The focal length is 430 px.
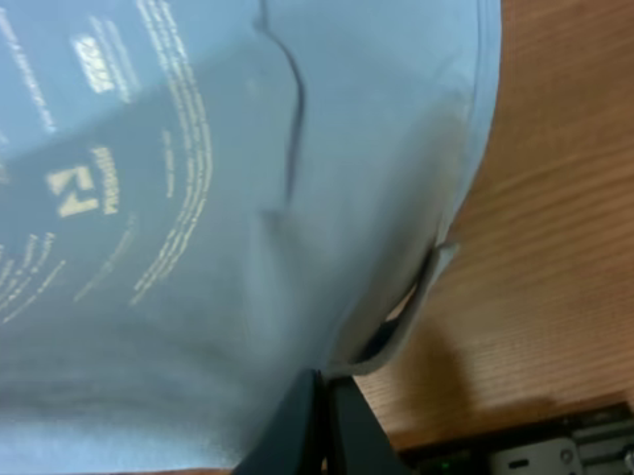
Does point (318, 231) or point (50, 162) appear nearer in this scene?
point (318, 231)

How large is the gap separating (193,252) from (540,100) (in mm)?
290

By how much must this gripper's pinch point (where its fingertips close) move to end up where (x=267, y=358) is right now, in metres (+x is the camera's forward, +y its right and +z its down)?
(0.276, -0.044, 0.070)

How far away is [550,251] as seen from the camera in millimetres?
318

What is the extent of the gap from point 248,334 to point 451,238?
186mm

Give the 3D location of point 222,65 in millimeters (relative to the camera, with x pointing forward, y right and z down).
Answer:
(322, -71, -130)

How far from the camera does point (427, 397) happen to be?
0.361 m

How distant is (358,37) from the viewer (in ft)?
0.990

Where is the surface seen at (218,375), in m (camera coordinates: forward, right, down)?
(0.385, -0.088, 0.124)

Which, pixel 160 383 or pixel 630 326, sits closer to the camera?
pixel 630 326

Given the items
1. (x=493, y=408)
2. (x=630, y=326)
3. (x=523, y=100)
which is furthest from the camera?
(x=493, y=408)

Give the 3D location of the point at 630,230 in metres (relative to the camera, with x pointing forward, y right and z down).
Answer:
(0.306, 0.228, -0.005)

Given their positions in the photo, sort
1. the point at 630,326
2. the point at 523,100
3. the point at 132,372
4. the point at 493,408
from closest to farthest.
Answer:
the point at 523,100 → the point at 630,326 → the point at 493,408 → the point at 132,372

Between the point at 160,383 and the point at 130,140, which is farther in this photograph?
the point at 160,383

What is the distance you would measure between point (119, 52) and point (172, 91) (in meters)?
0.050

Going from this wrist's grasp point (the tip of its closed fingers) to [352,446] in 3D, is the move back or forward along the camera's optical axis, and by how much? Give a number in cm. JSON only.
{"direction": "back", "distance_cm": 3.5}

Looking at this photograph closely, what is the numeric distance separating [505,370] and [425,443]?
3.49 inches

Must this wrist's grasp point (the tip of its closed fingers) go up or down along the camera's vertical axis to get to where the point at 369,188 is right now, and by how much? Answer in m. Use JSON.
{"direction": "up", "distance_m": 0.072}

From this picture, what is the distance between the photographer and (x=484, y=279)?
331 millimetres

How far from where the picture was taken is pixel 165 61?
0.327 m

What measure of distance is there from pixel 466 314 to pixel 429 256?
57 millimetres

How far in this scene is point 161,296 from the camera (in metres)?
0.374

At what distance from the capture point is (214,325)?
1.225 ft

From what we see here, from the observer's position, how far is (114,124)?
346 millimetres

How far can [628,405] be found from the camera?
33.4 cm

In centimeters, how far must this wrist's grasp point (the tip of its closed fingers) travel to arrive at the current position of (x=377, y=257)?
24.5

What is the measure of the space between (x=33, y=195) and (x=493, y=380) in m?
0.419
